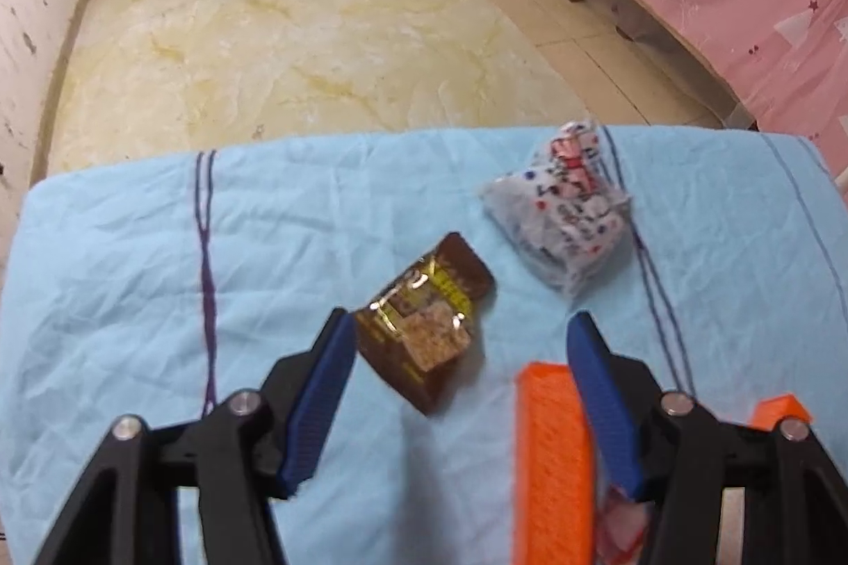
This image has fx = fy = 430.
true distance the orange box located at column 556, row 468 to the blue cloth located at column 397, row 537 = 64 millimeters
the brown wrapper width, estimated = 39 millimeters
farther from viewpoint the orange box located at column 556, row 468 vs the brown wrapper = the brown wrapper
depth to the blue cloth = 123 millimeters
